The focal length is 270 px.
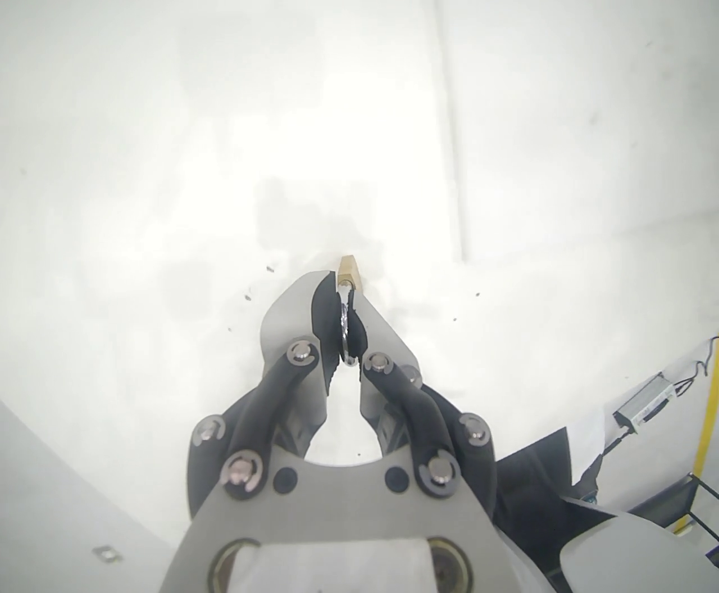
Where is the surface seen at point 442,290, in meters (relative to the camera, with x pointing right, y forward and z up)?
(0.063, 0.183, 0.004)

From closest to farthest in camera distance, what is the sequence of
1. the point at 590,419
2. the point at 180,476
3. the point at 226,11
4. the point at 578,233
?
the point at 226,11, the point at 578,233, the point at 180,476, the point at 590,419

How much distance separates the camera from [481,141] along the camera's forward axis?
15.3 centimetres

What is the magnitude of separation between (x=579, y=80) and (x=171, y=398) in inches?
13.18

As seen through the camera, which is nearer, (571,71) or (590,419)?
(571,71)

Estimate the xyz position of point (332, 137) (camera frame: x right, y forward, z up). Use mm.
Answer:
(-9, 145, 87)

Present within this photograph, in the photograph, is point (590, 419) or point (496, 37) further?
point (590, 419)

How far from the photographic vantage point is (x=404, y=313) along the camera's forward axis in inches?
7.30

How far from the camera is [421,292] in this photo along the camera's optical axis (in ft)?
0.596

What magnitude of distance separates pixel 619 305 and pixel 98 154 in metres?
0.371

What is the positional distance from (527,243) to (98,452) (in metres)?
0.351

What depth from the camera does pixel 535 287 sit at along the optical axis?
19.1cm

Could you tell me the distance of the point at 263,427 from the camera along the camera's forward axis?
0.069m

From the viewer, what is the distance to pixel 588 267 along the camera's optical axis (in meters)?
0.191

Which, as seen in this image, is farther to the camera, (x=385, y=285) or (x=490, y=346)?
(x=490, y=346)

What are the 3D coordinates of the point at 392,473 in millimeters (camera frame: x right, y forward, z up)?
(10, 63, -42)

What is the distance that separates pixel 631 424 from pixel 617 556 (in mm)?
1196

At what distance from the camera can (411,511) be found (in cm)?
5.6

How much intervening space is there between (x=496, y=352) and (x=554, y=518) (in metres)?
0.664

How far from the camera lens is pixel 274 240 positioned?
159mm

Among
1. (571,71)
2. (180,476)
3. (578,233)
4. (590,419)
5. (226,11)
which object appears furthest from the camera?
(590,419)

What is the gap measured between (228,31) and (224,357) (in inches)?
7.23

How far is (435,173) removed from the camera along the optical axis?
0.515 ft
